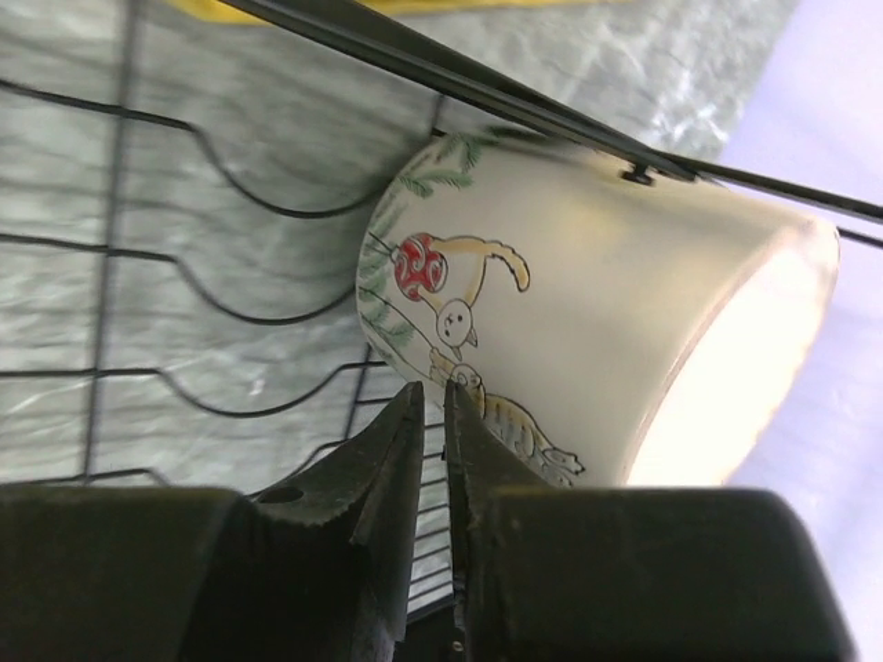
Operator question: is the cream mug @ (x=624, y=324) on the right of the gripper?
Yes
